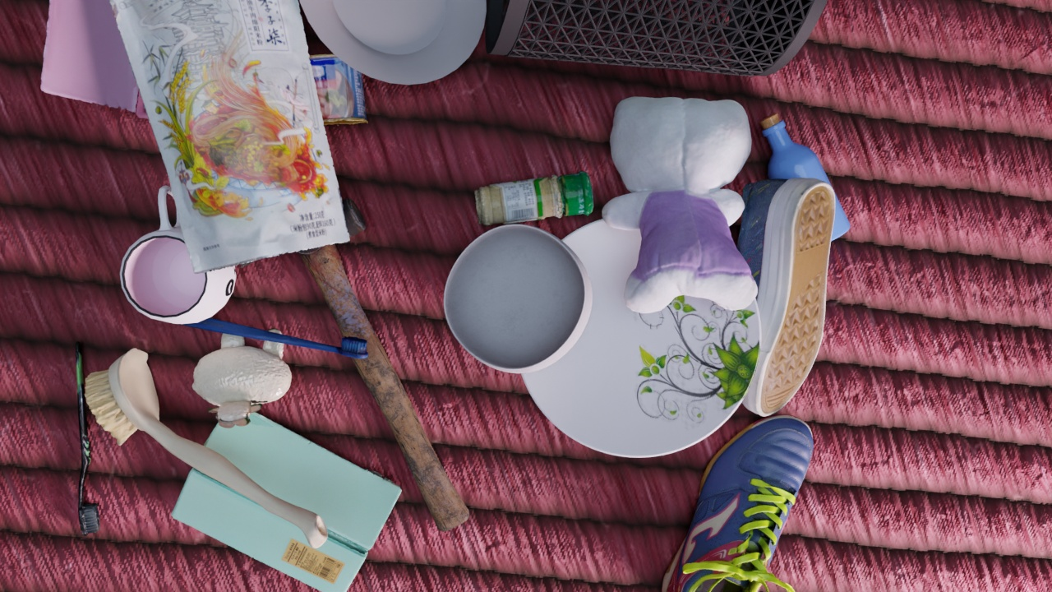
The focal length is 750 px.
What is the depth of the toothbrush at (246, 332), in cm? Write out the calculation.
Edge pixels: (183, 324), (367, 350)
Real size across the view ~ 17.1 cm
Apparent size = sqrt((367 - 183)**2 + (350 - 324)**2) = 186 px
Depth = focal length * real size / apparent size = 750 * 17.1 / 186 = 69.0 cm
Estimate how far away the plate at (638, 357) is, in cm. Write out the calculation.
Edge pixels: (638, 232), (576, 441)
Real size across the view ~ 20.9 cm
Apparent size = sqrt((638 - 576)**2 + (441 - 232)**2) = 218 px
Depth = focal length * real size / apparent size = 750 * 20.9 / 218 = 71.9 cm
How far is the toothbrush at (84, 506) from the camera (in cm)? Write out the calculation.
Edge pixels: (81, 344), (86, 535)
Real size across the view ~ 18.1 cm
Apparent size = sqrt((86 - 81)**2 + (535 - 344)**2) = 191 px
Depth = focal length * real size / apparent size = 750 * 18.1 / 191 = 71.1 cm
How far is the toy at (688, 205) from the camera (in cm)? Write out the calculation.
Edge pixels: (661, 97), (660, 310)
Real size across the view ~ 19.0 cm
Apparent size = sqrt((661 - 660)**2 + (310 - 97)**2) = 213 px
Depth = focal length * real size / apparent size = 750 * 19.0 / 213 = 66.9 cm
